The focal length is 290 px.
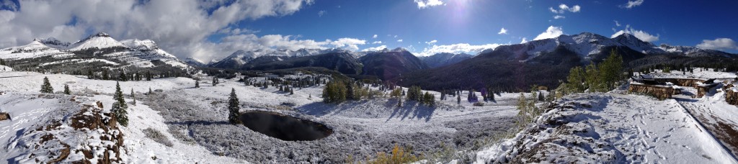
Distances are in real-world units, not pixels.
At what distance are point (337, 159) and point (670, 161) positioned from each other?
27.5 m

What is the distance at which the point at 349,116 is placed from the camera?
199 feet

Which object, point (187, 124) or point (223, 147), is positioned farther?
point (187, 124)

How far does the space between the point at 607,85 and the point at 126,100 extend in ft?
262

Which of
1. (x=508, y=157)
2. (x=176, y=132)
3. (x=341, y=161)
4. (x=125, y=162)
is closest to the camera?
(x=508, y=157)

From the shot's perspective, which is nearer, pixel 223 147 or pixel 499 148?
pixel 499 148

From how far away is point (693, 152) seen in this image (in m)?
9.22

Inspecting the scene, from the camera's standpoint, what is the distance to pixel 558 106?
645 inches

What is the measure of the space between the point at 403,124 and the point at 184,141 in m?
33.4

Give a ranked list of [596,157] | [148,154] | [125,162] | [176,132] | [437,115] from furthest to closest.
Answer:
[437,115]
[176,132]
[148,154]
[125,162]
[596,157]

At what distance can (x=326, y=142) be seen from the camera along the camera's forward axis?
39469 mm

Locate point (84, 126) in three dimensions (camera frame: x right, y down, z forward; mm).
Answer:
(-16746, 2653, 17172)

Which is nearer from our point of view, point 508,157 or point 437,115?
point 508,157

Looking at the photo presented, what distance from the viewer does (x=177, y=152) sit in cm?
2716

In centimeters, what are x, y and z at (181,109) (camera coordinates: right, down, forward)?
(-3518, 520, 5462)

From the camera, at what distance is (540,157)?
949 centimetres

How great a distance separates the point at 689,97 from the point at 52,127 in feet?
131

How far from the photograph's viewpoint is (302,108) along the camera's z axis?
7069 cm

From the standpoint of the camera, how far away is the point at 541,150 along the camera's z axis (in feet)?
33.0

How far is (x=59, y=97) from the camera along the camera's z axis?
22344 millimetres

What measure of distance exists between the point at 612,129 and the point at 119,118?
132 ft

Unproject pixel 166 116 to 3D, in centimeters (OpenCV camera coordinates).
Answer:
(-3247, 559, 4666)

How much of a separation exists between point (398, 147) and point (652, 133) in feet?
93.0
